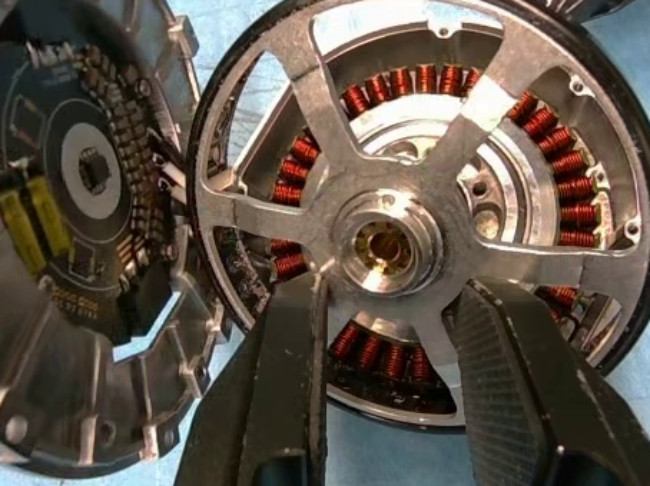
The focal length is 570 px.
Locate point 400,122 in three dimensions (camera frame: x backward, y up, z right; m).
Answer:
(-0.114, 0.024, 0.015)

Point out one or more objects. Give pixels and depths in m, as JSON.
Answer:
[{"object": "spoked rotor", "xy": [387, 246], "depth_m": 0.098}, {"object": "lid", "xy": [55, 210], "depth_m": 0.091}]

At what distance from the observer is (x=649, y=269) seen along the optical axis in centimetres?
9.2

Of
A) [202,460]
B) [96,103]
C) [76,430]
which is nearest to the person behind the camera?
[202,460]

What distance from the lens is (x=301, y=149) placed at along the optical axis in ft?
0.38

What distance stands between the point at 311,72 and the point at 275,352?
0.155 feet

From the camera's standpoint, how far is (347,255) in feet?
0.32

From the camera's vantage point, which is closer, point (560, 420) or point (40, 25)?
point (560, 420)

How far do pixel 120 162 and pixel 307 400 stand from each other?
0.07 metres

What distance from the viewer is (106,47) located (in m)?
0.10

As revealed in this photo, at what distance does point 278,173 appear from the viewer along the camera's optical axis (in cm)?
11.7

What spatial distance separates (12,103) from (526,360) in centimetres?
8.0

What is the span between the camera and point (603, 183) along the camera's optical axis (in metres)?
0.10

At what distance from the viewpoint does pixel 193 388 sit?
11.4 centimetres

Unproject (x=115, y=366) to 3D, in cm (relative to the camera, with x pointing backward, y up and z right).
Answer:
(-9.4, -2.1, -3.5)

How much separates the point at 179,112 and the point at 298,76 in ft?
0.12

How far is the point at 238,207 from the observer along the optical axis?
10.6 centimetres

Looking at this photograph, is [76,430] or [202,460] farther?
[76,430]
